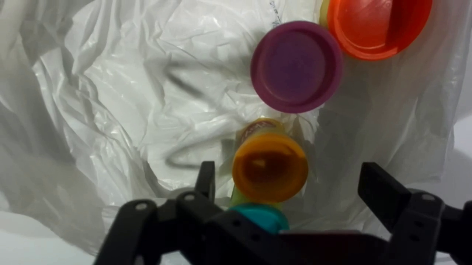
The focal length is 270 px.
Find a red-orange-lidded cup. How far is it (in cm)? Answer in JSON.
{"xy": [376, 29], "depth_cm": 14.7}
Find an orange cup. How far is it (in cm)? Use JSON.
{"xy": [270, 166], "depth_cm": 18.2}
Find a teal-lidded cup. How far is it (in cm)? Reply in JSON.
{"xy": [259, 215], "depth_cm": 18.4}
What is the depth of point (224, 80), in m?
0.202
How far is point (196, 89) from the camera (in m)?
0.206
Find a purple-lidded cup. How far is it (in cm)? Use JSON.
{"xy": [297, 66], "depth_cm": 15.4}
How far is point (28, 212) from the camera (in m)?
0.170
